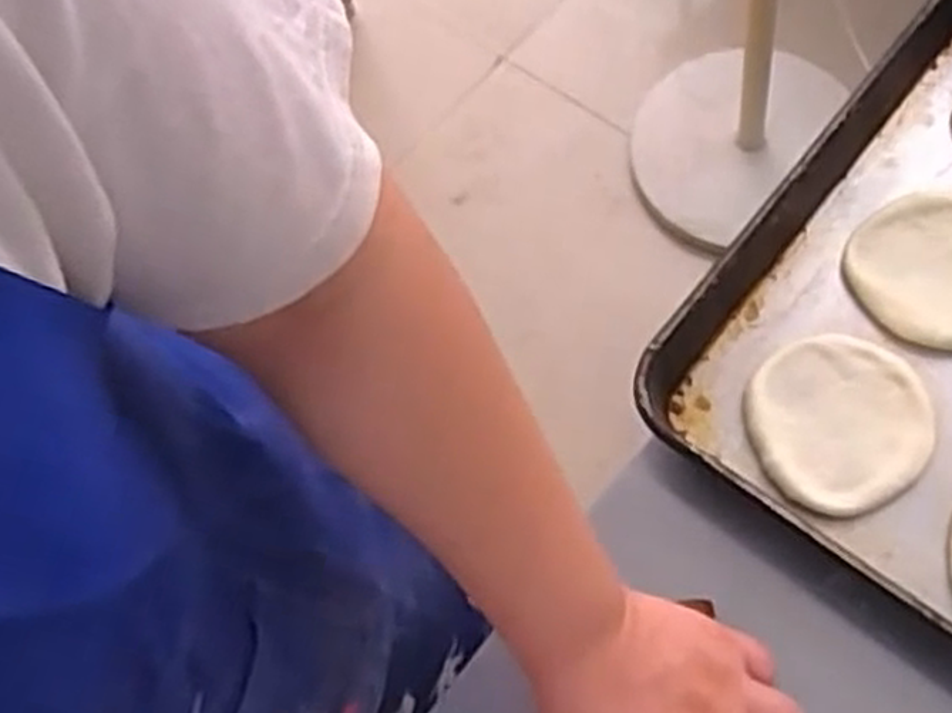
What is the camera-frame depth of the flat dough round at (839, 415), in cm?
59.4
